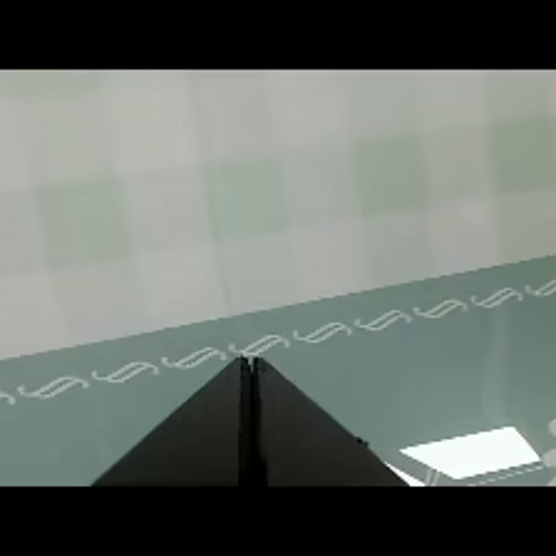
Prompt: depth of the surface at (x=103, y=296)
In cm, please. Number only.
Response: 29.0

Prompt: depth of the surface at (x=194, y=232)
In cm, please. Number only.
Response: 29.5

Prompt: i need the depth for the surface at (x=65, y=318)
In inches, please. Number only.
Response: 11.3

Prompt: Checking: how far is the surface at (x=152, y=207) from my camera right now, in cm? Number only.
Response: 28.8

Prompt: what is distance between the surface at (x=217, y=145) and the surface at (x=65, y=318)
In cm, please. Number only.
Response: 11.2

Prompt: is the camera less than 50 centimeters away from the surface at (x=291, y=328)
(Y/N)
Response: Y

